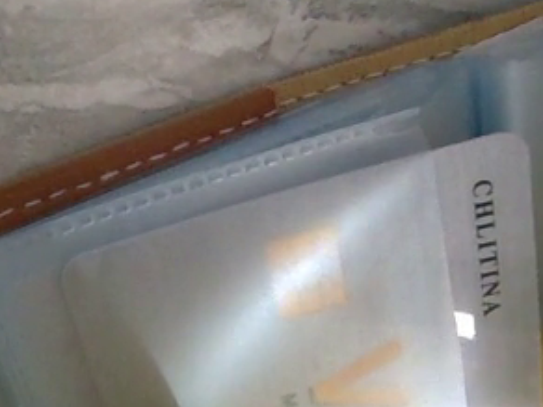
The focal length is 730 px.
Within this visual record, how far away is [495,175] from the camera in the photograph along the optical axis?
0.290 feet

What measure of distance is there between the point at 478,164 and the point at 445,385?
30 millimetres

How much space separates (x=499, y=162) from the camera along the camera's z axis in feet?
0.289

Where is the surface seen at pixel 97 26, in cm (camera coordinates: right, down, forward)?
(-1.9, -1.9, 7.7)

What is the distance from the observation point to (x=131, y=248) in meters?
0.079

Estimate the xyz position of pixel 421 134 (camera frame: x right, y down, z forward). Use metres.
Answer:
(0.017, -0.008, 0.089)

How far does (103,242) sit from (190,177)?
1.2 cm

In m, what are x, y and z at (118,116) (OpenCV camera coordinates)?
(-0.018, -0.010, 0.082)

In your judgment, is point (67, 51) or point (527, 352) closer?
point (67, 51)

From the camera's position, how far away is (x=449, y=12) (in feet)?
0.329

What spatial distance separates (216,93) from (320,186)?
1.7cm

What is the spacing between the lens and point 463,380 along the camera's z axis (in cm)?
9.9

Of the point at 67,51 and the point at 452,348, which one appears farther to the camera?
the point at 452,348

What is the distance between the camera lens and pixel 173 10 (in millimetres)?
81

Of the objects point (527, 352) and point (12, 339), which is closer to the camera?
point (12, 339)

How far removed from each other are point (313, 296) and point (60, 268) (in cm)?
3.0

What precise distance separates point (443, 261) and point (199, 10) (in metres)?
0.041

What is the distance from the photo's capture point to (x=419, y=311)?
93mm

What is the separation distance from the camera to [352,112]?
9.1 cm

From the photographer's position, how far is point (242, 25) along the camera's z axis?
0.281ft
